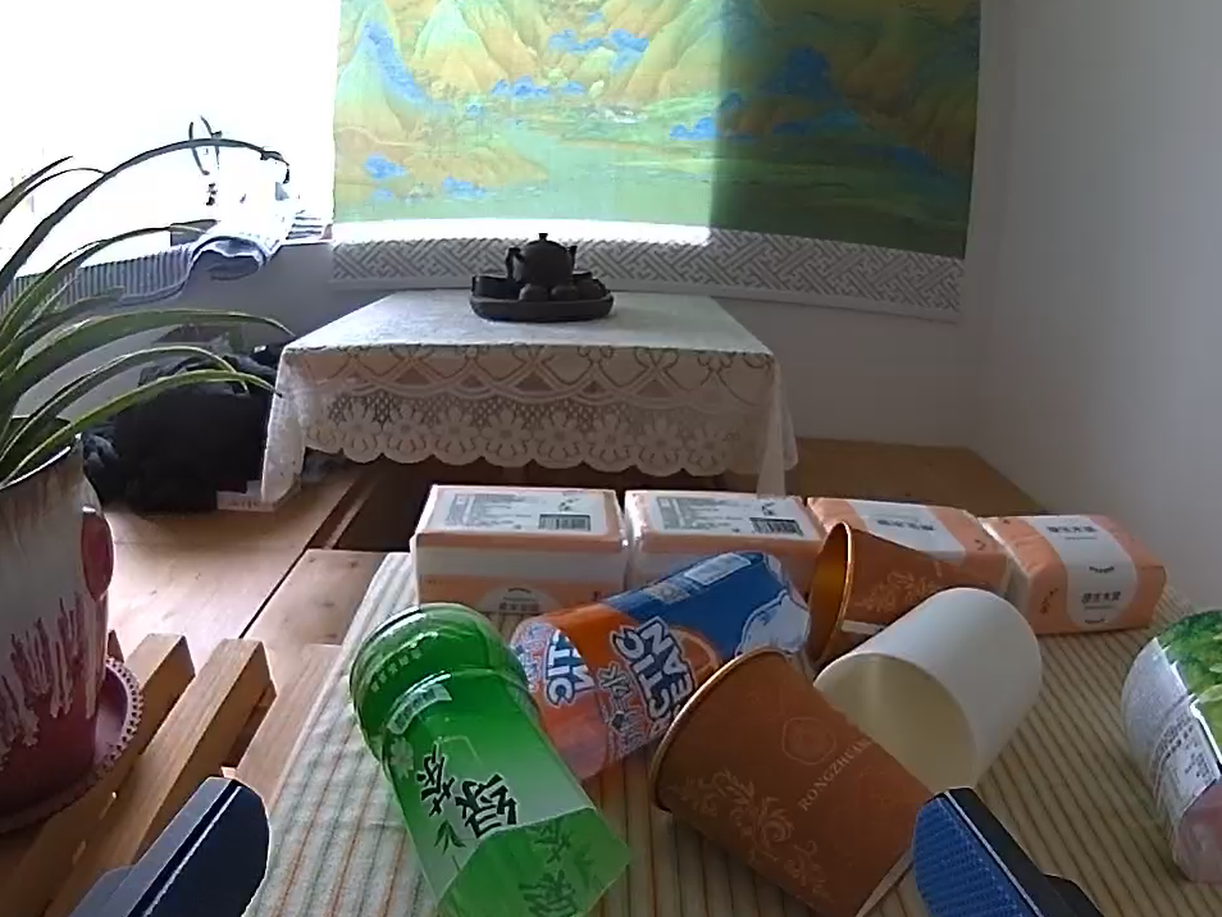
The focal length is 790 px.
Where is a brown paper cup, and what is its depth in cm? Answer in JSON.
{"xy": [762, 763], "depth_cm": 24.0}
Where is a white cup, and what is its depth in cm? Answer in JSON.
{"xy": [940, 688], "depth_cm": 25.5}
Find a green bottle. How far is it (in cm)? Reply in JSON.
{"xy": [520, 856], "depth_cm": 21.5}
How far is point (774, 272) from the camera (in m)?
1.685
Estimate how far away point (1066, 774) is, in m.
0.311
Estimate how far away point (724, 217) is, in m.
1.633
